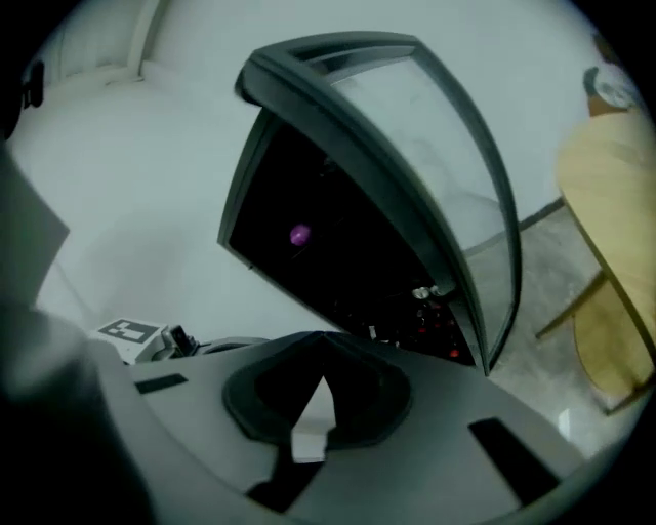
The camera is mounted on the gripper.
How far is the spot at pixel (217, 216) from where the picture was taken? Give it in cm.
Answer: Roughly 47.5 cm.
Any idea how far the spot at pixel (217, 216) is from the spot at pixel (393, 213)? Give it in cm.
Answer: Looks like 57.3 cm.
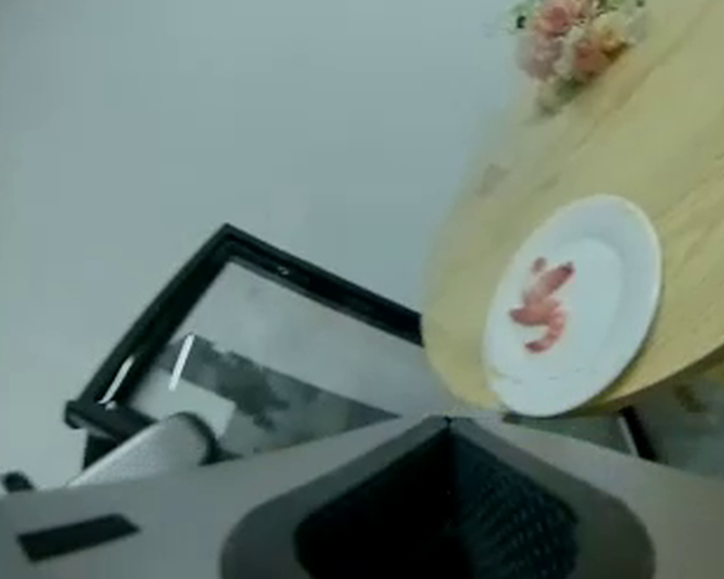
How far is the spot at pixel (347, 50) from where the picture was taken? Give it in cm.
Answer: Roughly 93.8 cm.
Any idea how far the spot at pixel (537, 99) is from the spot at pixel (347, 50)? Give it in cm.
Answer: Looks like 78.3 cm.
